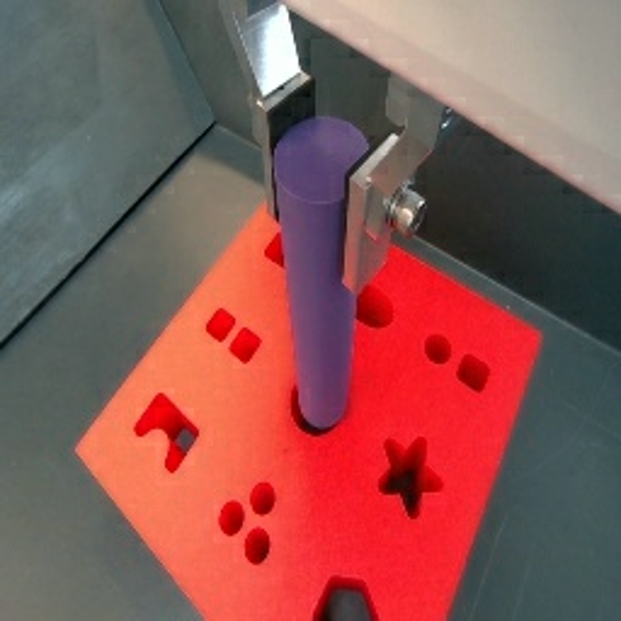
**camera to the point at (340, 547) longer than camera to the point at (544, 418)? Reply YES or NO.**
NO

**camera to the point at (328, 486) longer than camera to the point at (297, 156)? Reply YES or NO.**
YES

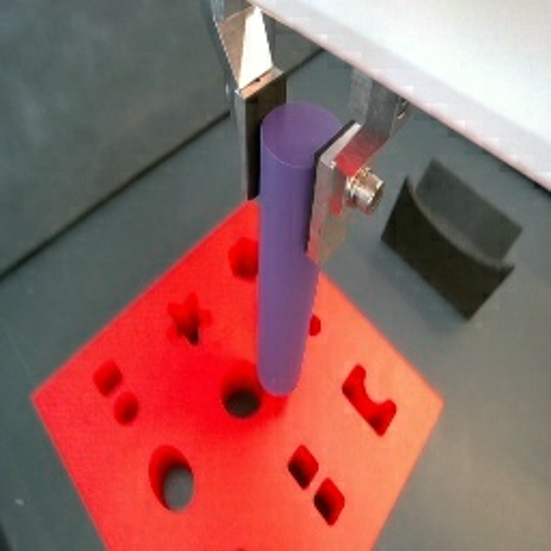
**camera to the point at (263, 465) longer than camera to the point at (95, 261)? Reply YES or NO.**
NO

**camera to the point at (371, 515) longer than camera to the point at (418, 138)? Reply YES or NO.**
NO

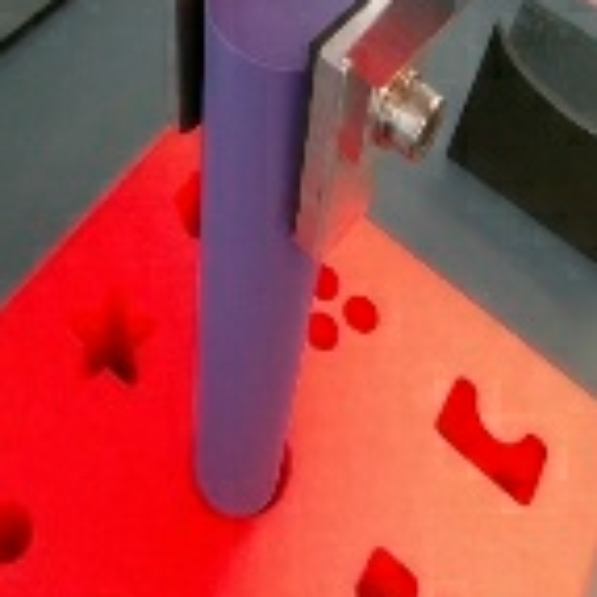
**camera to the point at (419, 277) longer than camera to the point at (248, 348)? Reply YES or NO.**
YES

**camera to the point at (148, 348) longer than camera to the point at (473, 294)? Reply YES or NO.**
NO

